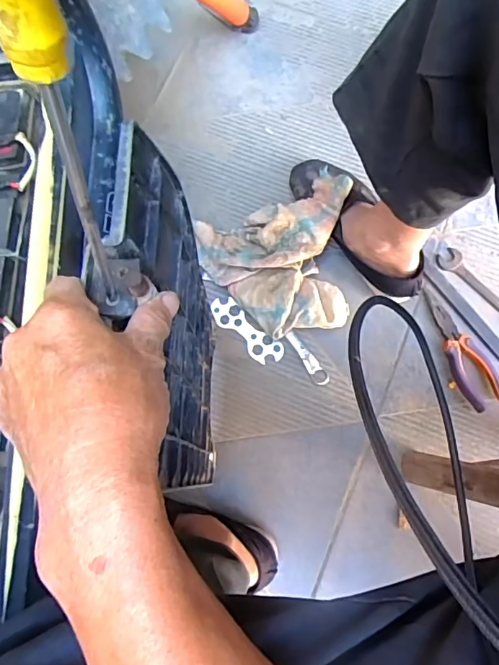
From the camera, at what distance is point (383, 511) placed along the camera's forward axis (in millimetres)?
645

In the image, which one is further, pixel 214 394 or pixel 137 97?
pixel 137 97

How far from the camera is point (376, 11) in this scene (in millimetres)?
817

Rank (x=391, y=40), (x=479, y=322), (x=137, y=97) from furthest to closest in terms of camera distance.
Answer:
(x=137, y=97)
(x=479, y=322)
(x=391, y=40)

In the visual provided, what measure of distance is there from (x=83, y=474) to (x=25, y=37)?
0.14 m

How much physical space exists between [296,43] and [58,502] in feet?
2.83

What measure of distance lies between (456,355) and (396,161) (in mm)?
320

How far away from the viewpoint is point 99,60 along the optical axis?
47.8cm

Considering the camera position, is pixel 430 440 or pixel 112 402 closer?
pixel 112 402

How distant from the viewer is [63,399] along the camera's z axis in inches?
7.94

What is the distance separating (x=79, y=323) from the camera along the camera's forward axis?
0.22 metres

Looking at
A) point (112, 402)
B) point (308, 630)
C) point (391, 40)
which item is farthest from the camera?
point (391, 40)

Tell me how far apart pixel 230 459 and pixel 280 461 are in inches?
2.71

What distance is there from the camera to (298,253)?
66.1 cm

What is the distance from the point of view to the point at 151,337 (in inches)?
9.81

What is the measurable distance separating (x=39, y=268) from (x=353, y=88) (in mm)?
356

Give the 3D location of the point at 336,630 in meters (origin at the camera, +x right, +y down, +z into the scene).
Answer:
(0.047, 0.160, 0.261)

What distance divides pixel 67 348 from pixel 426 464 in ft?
1.72

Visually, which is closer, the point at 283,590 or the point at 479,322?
the point at 283,590

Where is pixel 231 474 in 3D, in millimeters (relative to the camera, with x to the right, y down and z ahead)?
(-24, 195, 666)

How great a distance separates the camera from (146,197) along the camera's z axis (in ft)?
1.06

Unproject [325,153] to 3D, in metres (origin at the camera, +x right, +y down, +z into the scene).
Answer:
(0.121, -0.284, 0.772)

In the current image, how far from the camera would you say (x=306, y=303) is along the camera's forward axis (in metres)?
0.67
